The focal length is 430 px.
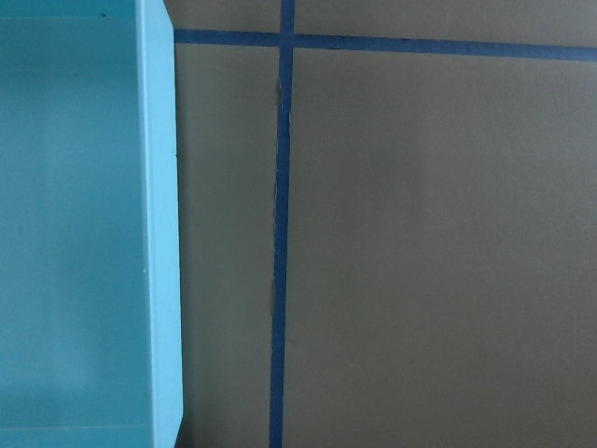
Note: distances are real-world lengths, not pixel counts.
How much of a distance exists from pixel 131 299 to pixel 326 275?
149 millimetres

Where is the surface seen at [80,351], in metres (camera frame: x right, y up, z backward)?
(-0.165, -0.097, -0.326)

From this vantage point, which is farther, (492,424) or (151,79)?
(492,424)

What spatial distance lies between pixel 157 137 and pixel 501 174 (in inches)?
10.13

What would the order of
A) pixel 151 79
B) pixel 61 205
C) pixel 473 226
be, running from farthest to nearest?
pixel 473 226 > pixel 61 205 > pixel 151 79

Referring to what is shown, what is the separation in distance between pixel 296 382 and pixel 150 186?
0.652ft

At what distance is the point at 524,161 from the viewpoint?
0.339 m

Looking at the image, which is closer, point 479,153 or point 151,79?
point 151,79

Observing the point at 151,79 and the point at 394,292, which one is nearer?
the point at 151,79

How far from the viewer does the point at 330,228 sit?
33.4 cm

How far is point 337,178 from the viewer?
0.332 meters

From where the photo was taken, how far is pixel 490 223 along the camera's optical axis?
0.340 m

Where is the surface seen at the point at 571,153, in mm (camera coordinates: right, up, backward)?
(215, 55, -341)

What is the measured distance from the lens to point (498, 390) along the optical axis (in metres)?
0.348

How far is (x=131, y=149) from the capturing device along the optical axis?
31.9cm

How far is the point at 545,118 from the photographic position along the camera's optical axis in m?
0.338

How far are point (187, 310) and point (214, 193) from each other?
3.61 inches

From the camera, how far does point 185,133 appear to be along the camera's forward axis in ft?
1.061

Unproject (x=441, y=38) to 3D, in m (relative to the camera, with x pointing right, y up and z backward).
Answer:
(0.109, 0.141, -0.330)

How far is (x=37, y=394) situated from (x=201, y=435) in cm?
12.8

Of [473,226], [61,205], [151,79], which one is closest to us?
[151,79]

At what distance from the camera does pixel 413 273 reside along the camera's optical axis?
33.9cm

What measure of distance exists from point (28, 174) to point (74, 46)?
9.9 centimetres
